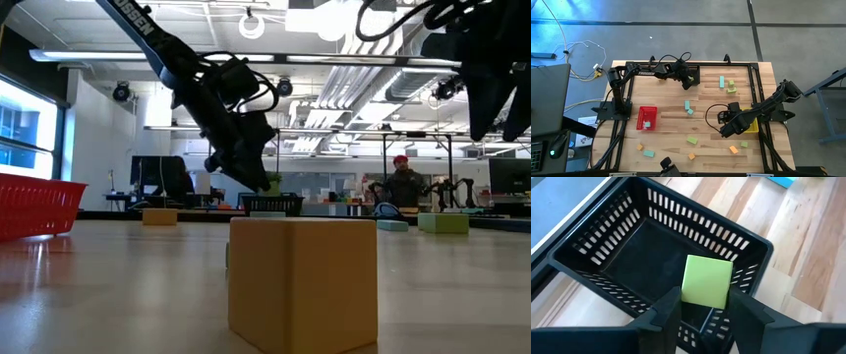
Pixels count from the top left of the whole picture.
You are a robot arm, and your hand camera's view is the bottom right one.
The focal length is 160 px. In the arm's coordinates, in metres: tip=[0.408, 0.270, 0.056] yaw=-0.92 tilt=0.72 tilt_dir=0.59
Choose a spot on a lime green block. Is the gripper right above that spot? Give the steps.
Lime green block: pixel (707, 279)
Where the gripper would land: (704, 294)
Error right in the image ≈ 0.000 m
Error up in the image ≈ 0.006 m
Image right, in the arm's axes = (cos(yaw), sin(yaw)) = (cos(-0.92), sin(-0.92)) = (0.606, -0.796)
Image up, in the arm's axes = (-sin(yaw), cos(yaw)) = (0.796, 0.606)
Move = error right × image right + error up × image up = 0.000 × (0.606, -0.796) + 0.006 × (0.796, 0.606) = (0.005, 0.004) m
Goal = tip + move = (0.408, 0.270) + (0.005, 0.004) = (0.413, 0.274) m
Distance to move = √(0.005² + 0.004²) = 0.006 m
Lined up (within 0.02 m)? 0.006 < 0.02, so yes
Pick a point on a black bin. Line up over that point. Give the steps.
Black bin: pixel (693, 223)
Where the gripper would land: (704, 294)
Error right in the image ≈ -0.004 m
Error up in the image ≈ 0.079 m
Image right, in the arm's axes = (cos(yaw), sin(yaw)) = (cos(-0.92), sin(-0.92)) = (0.606, -0.796)
Image up, in the arm's axes = (-sin(yaw), cos(yaw)) = (0.796, 0.606)
Move = error right × image right + error up × image up = -0.004 × (0.606, -0.796) + 0.079 × (0.796, 0.606) = (0.060, 0.051) m
Goal = tip + move = (0.408, 0.270) + (0.060, 0.051) = (0.468, 0.321) m
Distance to move = √(0.060² + 0.051²) = 0.079 m
Already lined up (within 0.02 m)? 0.079 ≥ 0.02, so no
